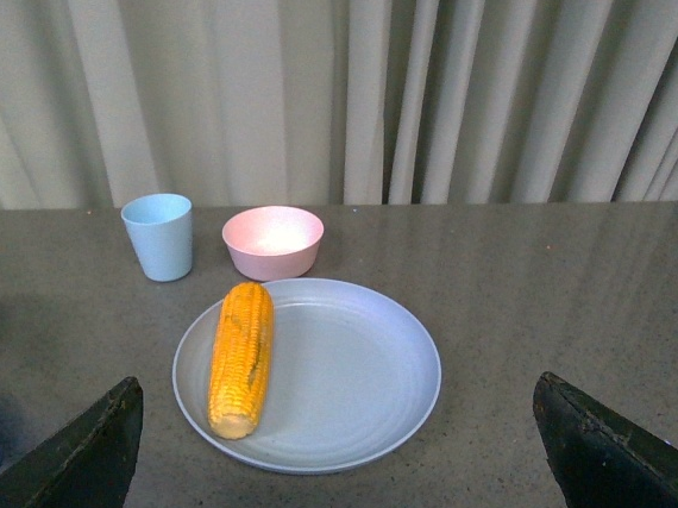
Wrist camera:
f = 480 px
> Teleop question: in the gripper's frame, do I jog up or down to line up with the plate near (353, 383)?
down
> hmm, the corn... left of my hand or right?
left
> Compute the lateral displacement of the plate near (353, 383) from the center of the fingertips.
39 millimeters to the right
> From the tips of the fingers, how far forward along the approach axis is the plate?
about 231 millimeters
